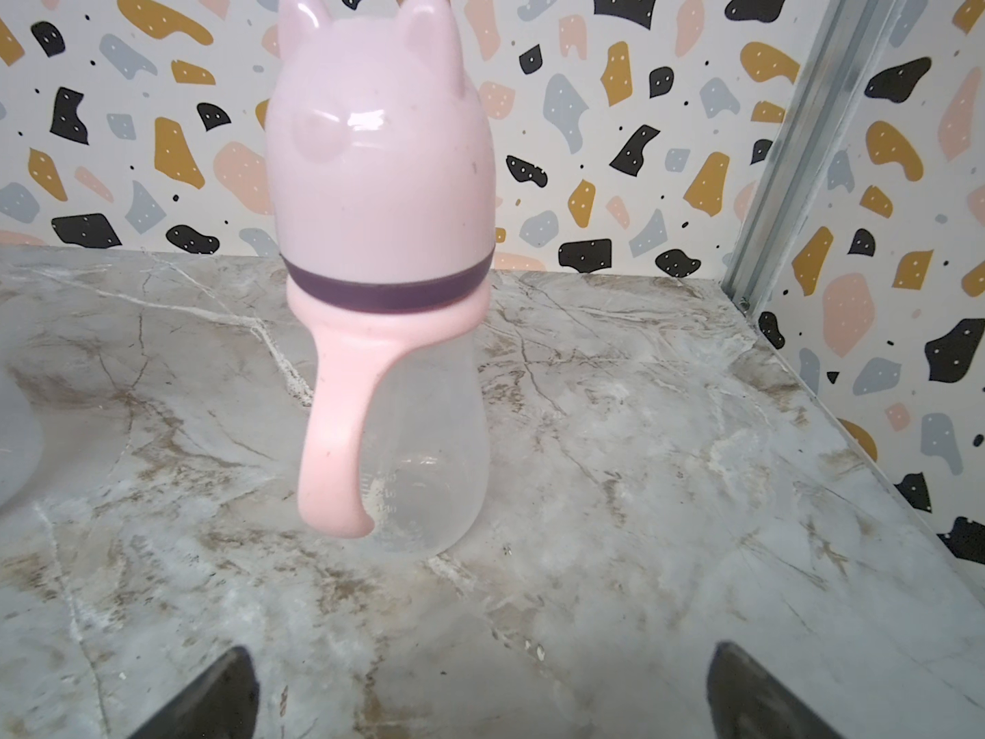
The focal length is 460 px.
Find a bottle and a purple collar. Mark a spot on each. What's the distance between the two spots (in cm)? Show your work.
Bottle: pixel (378, 129), depth ≈ 11.0 cm
Purple collar: pixel (373, 297), depth ≈ 12.8 cm
Offset in the image plane ≈ 3.4 cm
Depth offset = 12.8 - 11.0 = 1.8 cm
Distance = √(offset in the image plane² + depth offset²) = √(3.4² + 1.8²) = 3.8 cm
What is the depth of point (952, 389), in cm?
30.7
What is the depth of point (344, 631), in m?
0.189
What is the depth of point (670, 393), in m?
0.320
